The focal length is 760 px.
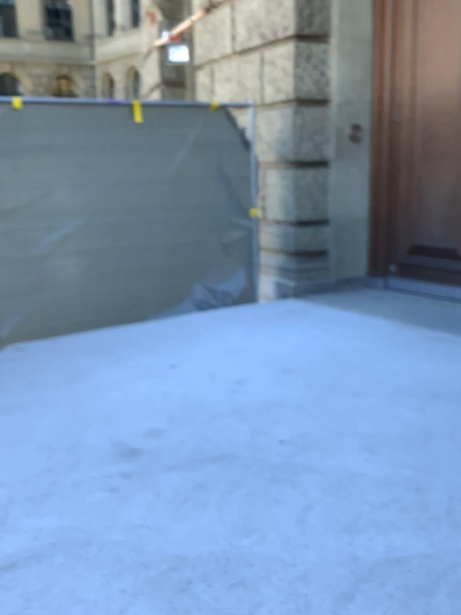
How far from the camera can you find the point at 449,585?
7.76 ft

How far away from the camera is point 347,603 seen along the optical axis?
230 cm

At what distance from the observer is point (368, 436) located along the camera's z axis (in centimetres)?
353

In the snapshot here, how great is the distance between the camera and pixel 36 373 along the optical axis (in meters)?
4.79

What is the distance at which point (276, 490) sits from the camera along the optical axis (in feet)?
10.0

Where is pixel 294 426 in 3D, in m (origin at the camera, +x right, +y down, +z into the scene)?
(0.31, 0.58, 3.71)

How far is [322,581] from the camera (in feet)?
7.93

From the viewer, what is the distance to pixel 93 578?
2.48 meters

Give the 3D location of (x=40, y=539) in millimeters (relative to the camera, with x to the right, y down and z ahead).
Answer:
(-691, 843, 2738)

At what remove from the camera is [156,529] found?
278cm

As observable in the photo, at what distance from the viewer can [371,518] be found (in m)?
2.80

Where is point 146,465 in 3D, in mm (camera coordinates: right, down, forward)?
(-372, 698, 3339)
